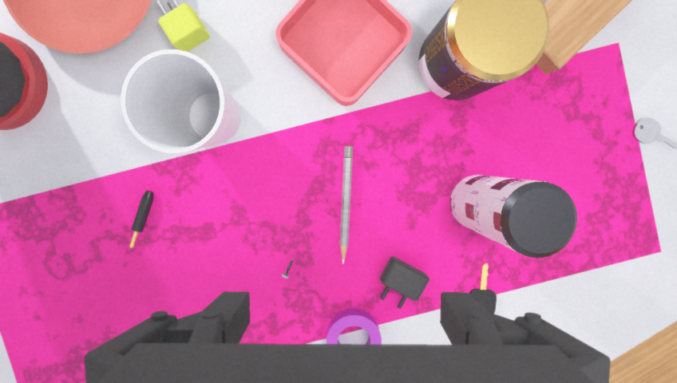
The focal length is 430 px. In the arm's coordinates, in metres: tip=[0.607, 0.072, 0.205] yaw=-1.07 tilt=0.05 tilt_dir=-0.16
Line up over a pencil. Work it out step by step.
Pencil: at (346, 199)
Where the gripper would land: (336, 214)
Error right in the image ≈ 0.010 m
Error up in the image ≈ 0.015 m
Image right, in the arm's axes = (cos(yaw), sin(yaw)) = (cos(-1.07), sin(-1.07)) = (0.480, -0.877)
Image up, in the arm's axes = (-sin(yaw), cos(yaw)) = (0.877, 0.480)
Move = error right × image right + error up × image up = 0.010 × (0.480, -0.877) + 0.015 × (0.877, 0.480) = (0.018, -0.002) m
Target = tip + move = (0.607, 0.072) + (0.018, -0.002) = (0.625, 0.070) m
Length of the move = √(0.018² + (-0.002)²) = 0.018 m
Lined up before the move (within 0.02 m)? 0.018 < 0.02, so yes
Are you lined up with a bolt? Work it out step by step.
Bolt: at (287, 270)
Where the gripper would land: (336, 214)
Error right in the image ≈ -0.047 m
Error up in the image ≈ -0.055 m
Image right, in the arm's axes = (cos(yaw), sin(yaw)) = (cos(-1.07), sin(-1.07)) = (0.480, -0.877)
Image up, in the arm's axes = (-sin(yaw), cos(yaw)) = (0.877, 0.480)
Move = error right × image right + error up × image up = -0.047 × (0.480, -0.877) + (-0.055) × (0.877, 0.480) = (-0.071, 0.015) m
Target = tip + move = (0.607, 0.072) + (-0.071, 0.015) = (0.536, 0.087) m
Length of the move = √((-0.071)² + 0.015²) = 0.073 m
Lined up (within 0.02 m)? 0.073 ≥ 0.02, so no
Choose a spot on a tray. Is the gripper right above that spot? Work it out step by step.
Tray: at (343, 43)
Where the gripper would land: (336, 214)
Error right in the image ≈ 0.007 m
Error up in the image ≈ 0.164 m
Image right, in the arm's axes = (cos(yaw), sin(yaw)) = (cos(-1.07), sin(-1.07)) = (0.480, -0.877)
Image up, in the arm's axes = (-sin(yaw), cos(yaw)) = (0.877, 0.480)
Move = error right × image right + error up × image up = 0.007 × (0.480, -0.877) + 0.164 × (0.877, 0.480) = (0.147, 0.073) m
Target = tip + move = (0.607, 0.072) + (0.147, 0.073) = (0.754, 0.145) m
Length of the move = √(0.147² + 0.073²) = 0.164 m
Lined up (within 0.02 m)? 0.164 ≥ 0.02, so no
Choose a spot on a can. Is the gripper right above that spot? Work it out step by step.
Can: at (516, 213)
Where the gripper would land: (336, 214)
Error right in the image ≈ 0.121 m
Error up in the image ≈ 0.017 m
Image right, in the arm's axes = (cos(yaw), sin(yaw)) = (cos(-1.07), sin(-1.07)) = (0.480, -0.877)
Image up, in the arm's axes = (-sin(yaw), cos(yaw)) = (0.877, 0.480)
Move = error right × image right + error up × image up = 0.121 × (0.480, -0.877) + 0.017 × (0.877, 0.480) = (0.073, -0.098) m
Target = tip + move = (0.607, 0.072) + (0.073, -0.098) = (0.680, -0.026) m
Length of the move = √(0.073² + (-0.098)²) = 0.122 m
Lined up (within 0.02 m)? 0.122 ≥ 0.02, so no
